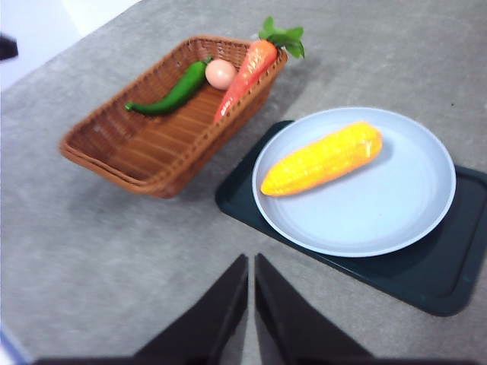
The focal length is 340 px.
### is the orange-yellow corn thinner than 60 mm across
yes

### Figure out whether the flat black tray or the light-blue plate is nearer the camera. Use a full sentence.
Between the light-blue plate and the flat black tray, the one that comes first in depth is the flat black tray.

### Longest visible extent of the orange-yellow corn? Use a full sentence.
A ruler laid along the orange-yellow corn would read about 136 mm.

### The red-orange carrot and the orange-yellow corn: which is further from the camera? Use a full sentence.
In this photo, of the red-orange carrot and the orange-yellow corn, the more distant one is the red-orange carrot.

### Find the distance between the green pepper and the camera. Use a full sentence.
Judging by eye, the green pepper is 514 mm from the camera.

